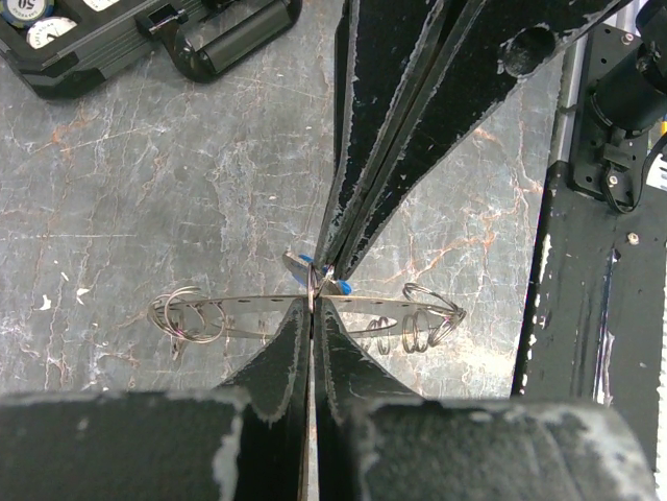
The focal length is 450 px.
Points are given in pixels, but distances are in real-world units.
<question>How far does point <474, 331> sit from point <438, 217>?</question>
<answer>roughly 9.8 cm</answer>
<question>How far does point <298, 335> sit from point <193, 227>?</question>
<answer>roughly 26.1 cm</answer>
<question>How far does point <324, 44> sit from point <294, 208>?</question>
<answer>roughly 16.7 cm</answer>
